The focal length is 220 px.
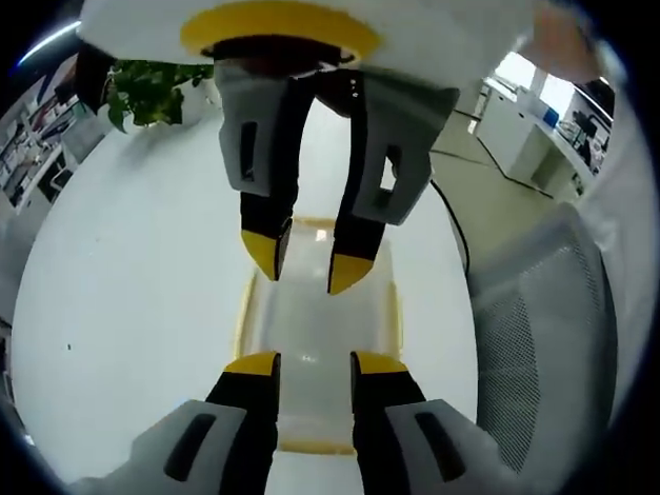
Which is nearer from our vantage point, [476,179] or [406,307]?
[406,307]

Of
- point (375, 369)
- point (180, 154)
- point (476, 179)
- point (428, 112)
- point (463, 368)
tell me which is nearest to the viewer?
point (428, 112)

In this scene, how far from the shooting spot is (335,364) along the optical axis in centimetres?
19.3

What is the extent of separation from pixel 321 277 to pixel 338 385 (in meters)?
0.116

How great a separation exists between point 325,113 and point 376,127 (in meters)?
0.462

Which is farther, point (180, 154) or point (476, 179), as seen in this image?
point (476, 179)

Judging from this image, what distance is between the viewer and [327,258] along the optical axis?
0.254 metres

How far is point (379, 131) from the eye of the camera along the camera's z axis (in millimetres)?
72

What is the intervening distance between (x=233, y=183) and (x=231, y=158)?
14mm

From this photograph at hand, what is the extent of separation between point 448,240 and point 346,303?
0.169 metres

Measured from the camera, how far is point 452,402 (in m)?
0.167

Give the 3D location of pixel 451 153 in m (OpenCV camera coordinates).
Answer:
(1.230, -0.954, 1.878)

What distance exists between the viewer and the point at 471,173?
1.735 meters

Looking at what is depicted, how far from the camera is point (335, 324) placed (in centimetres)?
21.4

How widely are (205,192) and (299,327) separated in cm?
25.3

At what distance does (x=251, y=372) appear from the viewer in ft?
0.268

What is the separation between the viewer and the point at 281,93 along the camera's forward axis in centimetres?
6.5

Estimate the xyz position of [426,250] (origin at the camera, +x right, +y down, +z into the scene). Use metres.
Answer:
(0.123, 0.003, 0.266)

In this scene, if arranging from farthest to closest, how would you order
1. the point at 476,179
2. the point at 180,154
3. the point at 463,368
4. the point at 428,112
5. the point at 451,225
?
the point at 476,179 → the point at 180,154 → the point at 451,225 → the point at 463,368 → the point at 428,112

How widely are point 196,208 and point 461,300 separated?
1.261 feet

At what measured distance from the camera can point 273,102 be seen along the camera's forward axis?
0.224 ft

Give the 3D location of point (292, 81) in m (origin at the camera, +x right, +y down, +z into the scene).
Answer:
(-0.013, -0.059, 0.063)

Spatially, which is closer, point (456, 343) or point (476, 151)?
point (456, 343)
